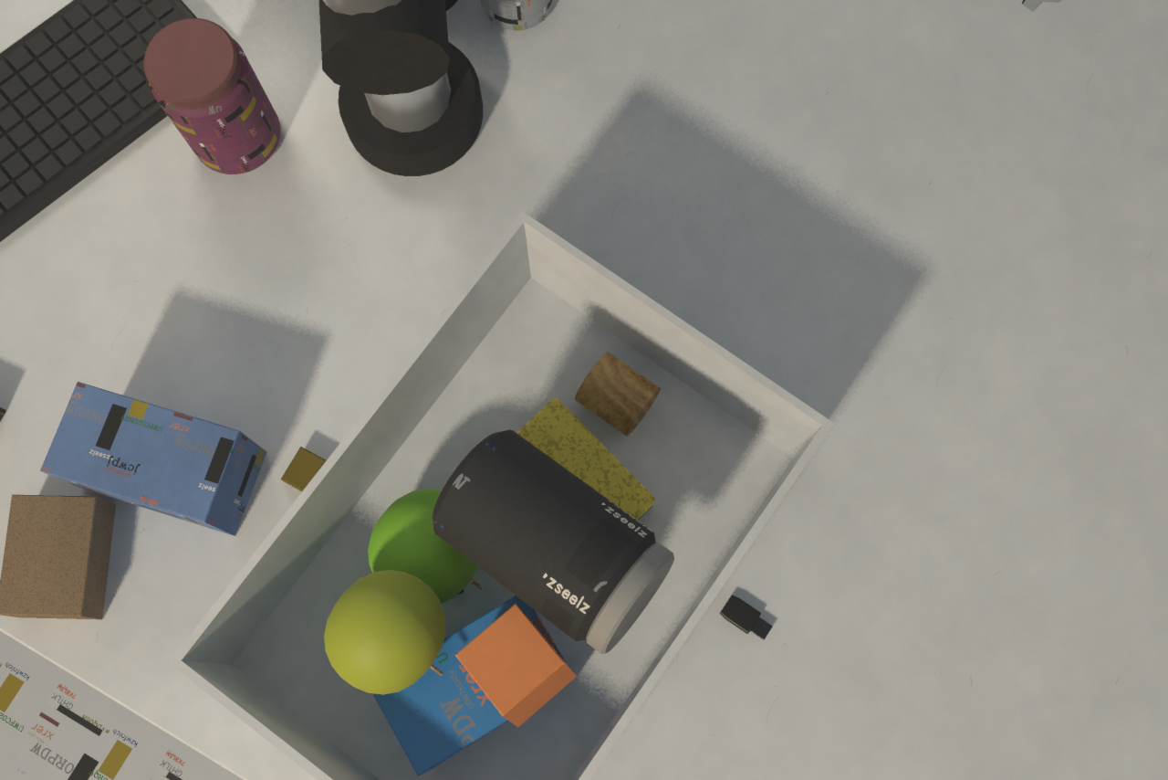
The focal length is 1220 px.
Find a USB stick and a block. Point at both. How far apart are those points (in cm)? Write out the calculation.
USB stick: at (745, 617), depth ≈ 89.7 cm
Block: at (516, 666), depth ≈ 77.1 cm
Gap in the image plane ≈ 16.1 cm
Depth gap = 89.7 - 77.1 = 12.6 cm
Straight-line distance = sqrt(gap in the image plane^2 + depth gap^2) = sqrt(16.1^2 + 12.6^2) = 20.4 cm
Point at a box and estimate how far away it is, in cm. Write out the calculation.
Position in the image: (155, 458)
Edges: (58, 427), (253, 488)
Size in pixels = sqrt((253 - 58)^2 + (488 - 427)^2) = 204 px
Actual size ≈ 14.2 cm
Depth = focal length * actual size / size in pixels = 1220 * 14.2 / 204 = 84.9 cm
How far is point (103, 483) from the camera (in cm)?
85.0
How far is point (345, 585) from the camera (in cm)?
90.7
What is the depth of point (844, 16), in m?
1.025
